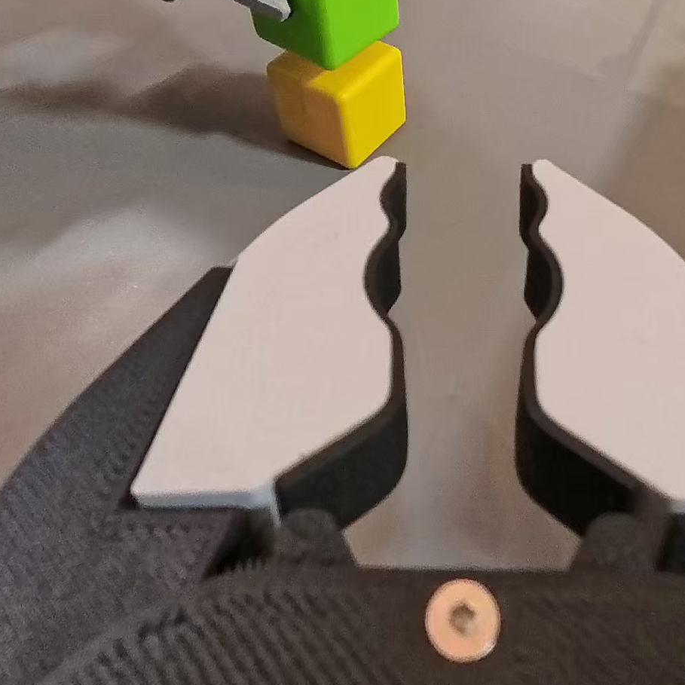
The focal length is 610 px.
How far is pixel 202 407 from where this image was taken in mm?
81

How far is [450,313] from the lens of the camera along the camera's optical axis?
0.219 meters

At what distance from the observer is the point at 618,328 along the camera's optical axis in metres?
0.081

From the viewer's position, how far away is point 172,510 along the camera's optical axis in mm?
73

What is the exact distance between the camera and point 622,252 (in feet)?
0.303

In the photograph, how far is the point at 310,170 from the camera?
26.4 cm

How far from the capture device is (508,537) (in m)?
0.182

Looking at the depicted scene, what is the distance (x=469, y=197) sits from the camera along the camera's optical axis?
244 mm

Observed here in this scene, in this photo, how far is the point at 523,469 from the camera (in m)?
0.082

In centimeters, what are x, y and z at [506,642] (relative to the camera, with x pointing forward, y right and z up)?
(5.5, 1.4, -2.3)
